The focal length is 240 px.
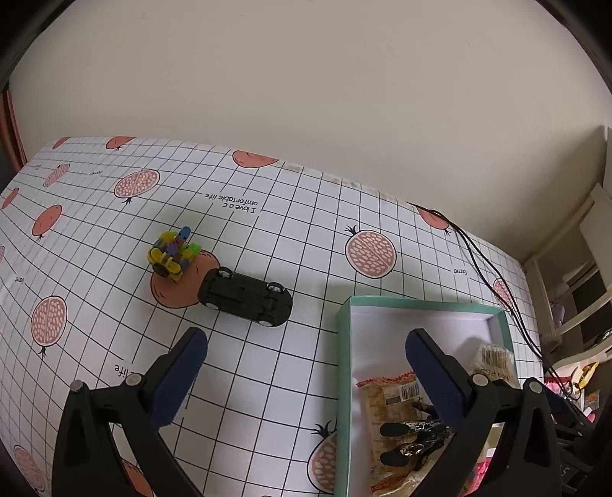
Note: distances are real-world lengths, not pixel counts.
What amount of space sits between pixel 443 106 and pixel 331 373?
0.361 metres

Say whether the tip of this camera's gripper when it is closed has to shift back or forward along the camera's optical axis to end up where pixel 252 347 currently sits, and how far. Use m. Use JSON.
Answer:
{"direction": "forward", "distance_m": 0.046}

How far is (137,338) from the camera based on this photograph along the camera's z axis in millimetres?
155

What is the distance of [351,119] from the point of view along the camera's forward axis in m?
0.283

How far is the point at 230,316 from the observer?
18.7cm

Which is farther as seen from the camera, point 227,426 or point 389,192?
point 389,192

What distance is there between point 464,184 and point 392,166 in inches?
5.36

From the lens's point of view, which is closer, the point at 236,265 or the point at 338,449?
the point at 338,449

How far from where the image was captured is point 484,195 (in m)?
0.318

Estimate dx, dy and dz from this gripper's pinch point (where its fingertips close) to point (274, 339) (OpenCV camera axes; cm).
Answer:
(-2.5, 2.7, 5.4)

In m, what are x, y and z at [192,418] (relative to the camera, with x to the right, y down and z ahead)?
(-0.085, 0.117, 0.134)

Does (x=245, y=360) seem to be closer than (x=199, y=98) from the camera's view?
Yes

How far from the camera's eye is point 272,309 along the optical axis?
0.175 metres

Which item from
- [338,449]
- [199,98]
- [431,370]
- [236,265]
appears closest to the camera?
[431,370]

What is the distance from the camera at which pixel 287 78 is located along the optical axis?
24.9 cm

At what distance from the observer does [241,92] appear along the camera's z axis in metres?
0.268

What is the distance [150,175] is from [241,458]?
340mm

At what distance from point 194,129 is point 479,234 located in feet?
1.849

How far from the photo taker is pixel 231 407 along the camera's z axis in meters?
0.147

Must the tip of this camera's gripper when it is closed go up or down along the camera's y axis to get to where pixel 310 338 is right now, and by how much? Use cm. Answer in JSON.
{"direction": "down", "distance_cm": 2.8}

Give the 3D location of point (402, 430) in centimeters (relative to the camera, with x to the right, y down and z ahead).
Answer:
(6.6, 11.2, 11.9)

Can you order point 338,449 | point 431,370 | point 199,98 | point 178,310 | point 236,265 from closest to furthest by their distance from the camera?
point 431,370 → point 338,449 → point 178,310 → point 236,265 → point 199,98

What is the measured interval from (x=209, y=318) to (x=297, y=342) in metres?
0.076

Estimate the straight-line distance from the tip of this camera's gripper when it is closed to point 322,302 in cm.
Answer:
8.4

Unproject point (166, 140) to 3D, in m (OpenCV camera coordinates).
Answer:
(-0.233, -0.208, 0.306)

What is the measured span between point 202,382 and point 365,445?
140 mm

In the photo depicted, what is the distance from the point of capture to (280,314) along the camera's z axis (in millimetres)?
175
